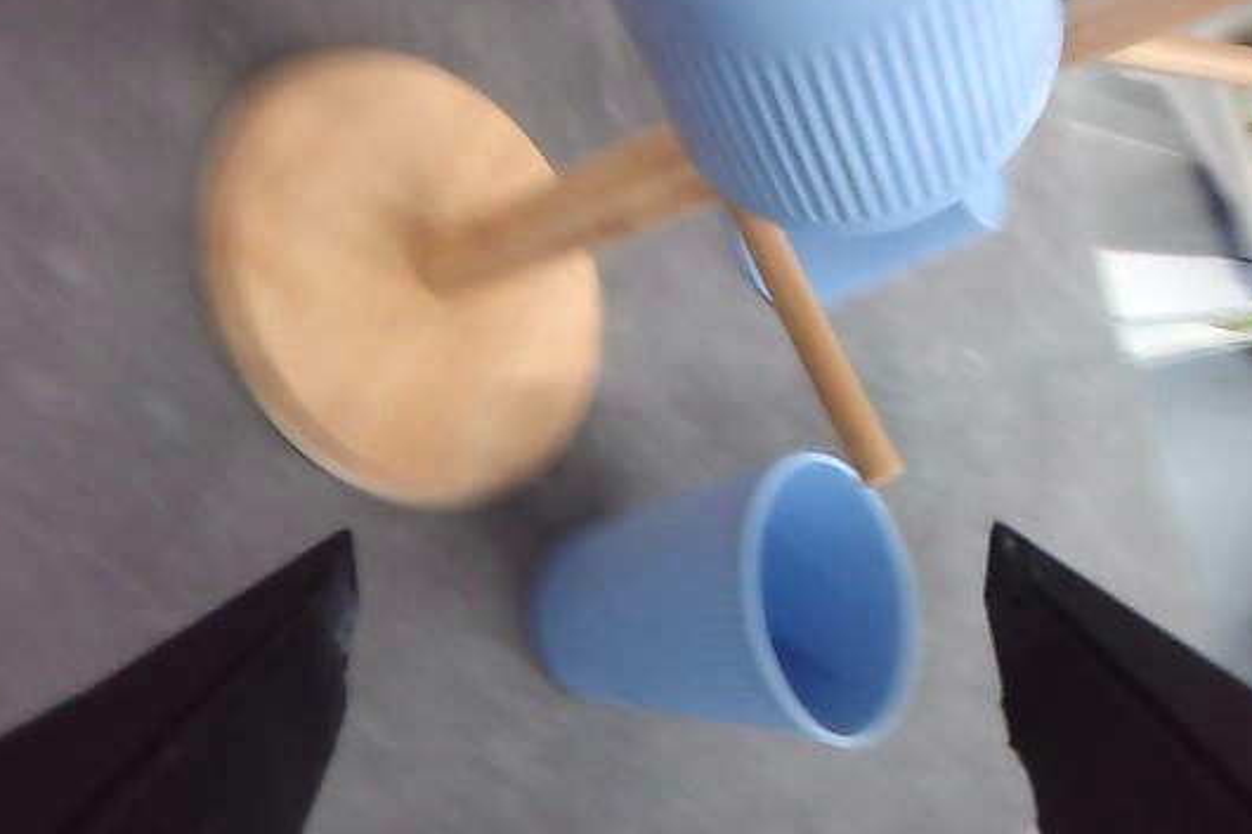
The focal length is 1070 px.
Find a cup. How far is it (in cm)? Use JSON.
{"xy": [750, 601], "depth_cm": 29.1}
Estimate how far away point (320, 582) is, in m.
0.110
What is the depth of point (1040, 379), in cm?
73.6
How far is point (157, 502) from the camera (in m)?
0.292
